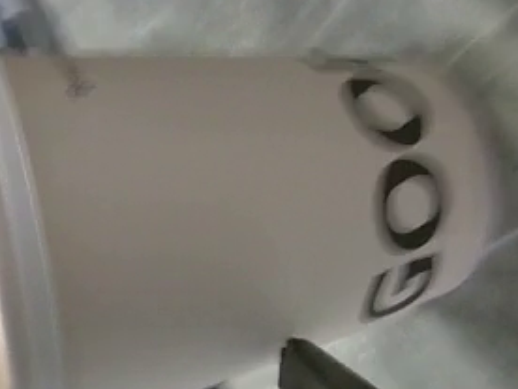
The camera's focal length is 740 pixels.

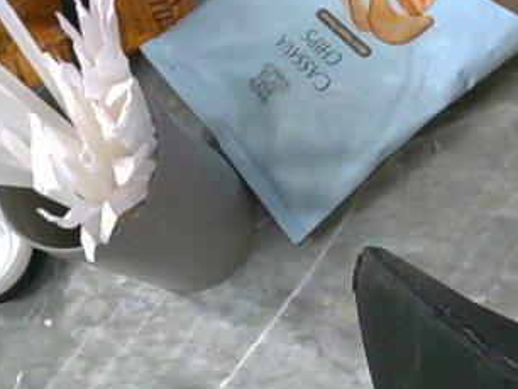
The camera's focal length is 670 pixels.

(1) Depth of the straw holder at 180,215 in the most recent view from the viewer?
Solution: It's about 14.3 in away.
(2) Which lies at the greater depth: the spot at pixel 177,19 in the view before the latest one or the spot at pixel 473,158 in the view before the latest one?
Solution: The spot at pixel 177,19 in the view before the latest one sits farther back.
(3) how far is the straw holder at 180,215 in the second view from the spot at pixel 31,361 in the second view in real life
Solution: They're about 8.8 in apart.
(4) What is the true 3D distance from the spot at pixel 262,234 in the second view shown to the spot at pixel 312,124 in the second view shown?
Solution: The distance is about 3.3 in.
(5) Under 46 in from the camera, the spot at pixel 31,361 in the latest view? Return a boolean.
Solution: True
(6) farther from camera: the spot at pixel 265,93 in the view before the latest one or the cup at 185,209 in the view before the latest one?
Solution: The spot at pixel 265,93 in the view before the latest one, by depth.
